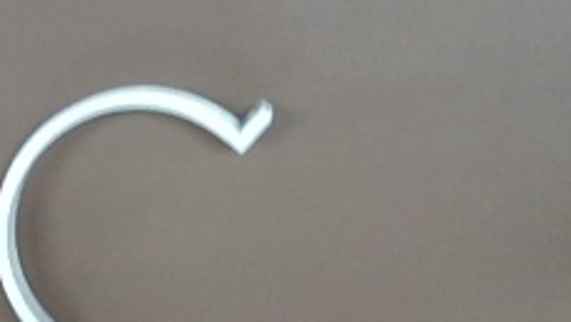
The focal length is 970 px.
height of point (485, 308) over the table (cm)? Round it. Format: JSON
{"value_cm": 0}
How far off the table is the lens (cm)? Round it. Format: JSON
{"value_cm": 54}
